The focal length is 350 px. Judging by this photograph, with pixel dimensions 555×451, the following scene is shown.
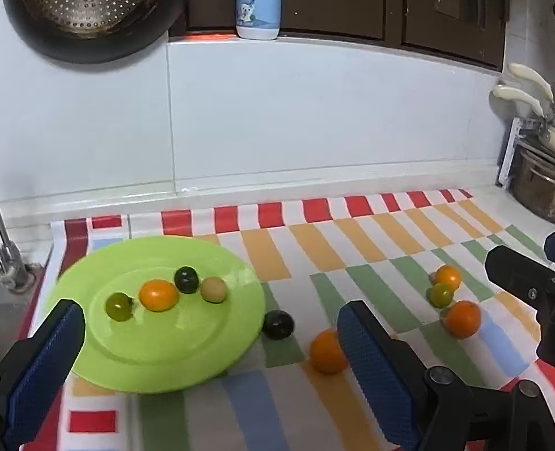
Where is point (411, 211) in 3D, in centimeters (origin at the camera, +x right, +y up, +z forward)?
(22.8, 2.0, 55.9)

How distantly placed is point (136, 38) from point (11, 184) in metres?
0.261

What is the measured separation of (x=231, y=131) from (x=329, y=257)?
208 millimetres

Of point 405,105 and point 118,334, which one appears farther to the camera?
point 405,105

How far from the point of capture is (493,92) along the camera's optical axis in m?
0.579

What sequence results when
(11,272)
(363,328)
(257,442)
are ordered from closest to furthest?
(363,328) → (257,442) → (11,272)

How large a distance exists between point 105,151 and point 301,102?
273 mm

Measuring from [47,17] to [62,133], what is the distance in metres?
0.153

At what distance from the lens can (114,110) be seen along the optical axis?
378 mm

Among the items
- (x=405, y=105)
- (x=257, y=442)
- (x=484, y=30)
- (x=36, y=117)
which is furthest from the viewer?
(x=484, y=30)

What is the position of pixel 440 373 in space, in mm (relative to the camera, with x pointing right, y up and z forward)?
(44, -38, 77)

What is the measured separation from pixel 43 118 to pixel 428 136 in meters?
0.615

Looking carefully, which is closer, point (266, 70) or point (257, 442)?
point (257, 442)

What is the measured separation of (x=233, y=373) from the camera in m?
0.279

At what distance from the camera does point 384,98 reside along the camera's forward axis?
509 millimetres

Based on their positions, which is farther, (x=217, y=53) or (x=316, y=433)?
(x=217, y=53)

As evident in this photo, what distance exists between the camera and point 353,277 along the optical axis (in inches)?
16.04

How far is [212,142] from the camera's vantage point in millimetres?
448

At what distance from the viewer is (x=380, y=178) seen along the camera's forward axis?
566mm

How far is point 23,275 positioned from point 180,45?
34.7 cm

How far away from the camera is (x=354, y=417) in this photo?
24.9cm

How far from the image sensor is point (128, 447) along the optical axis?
202 mm

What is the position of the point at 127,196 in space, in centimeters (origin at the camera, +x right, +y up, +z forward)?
(-20.2, 3.9, 43.8)
